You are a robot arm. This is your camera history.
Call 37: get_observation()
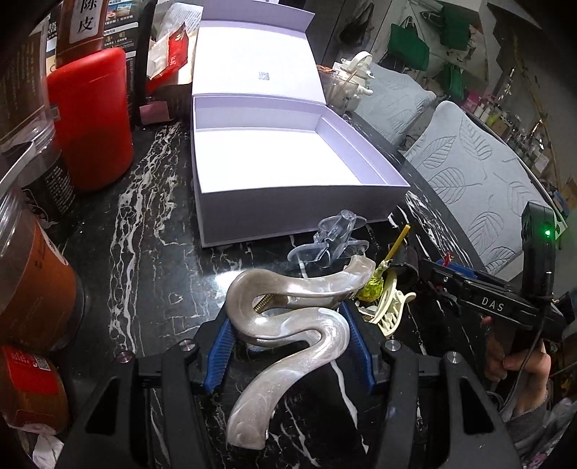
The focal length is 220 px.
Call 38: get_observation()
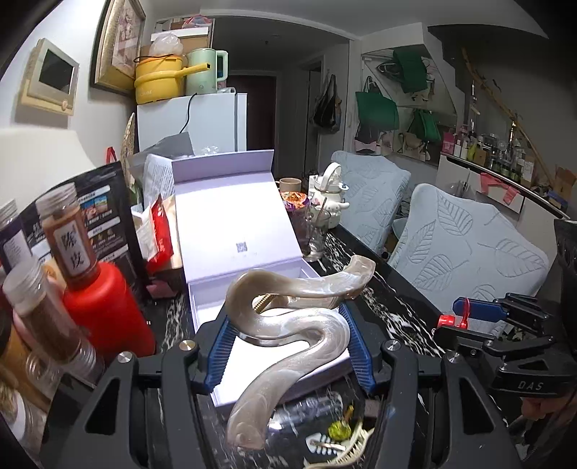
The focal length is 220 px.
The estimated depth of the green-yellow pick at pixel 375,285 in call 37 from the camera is 166 mm.
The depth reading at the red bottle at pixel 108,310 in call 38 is 191 mm.
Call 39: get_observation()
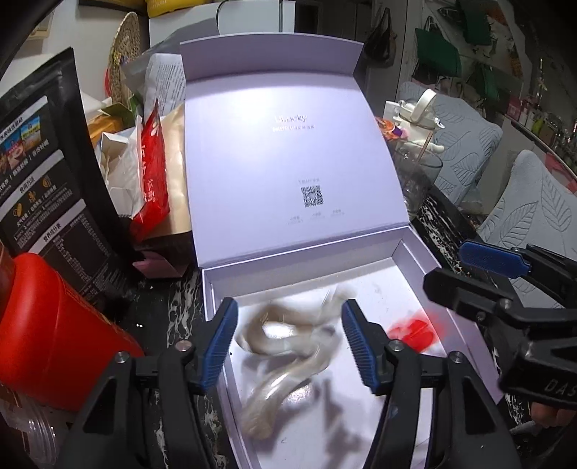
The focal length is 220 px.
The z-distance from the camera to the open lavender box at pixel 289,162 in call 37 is 278 mm.
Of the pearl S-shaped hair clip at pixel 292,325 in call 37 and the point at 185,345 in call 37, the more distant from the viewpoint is the pearl S-shaped hair clip at pixel 292,325 in call 37.
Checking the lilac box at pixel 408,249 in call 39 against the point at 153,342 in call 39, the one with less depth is the point at 153,342 in call 39.
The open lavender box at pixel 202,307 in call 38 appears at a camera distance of 373 mm.
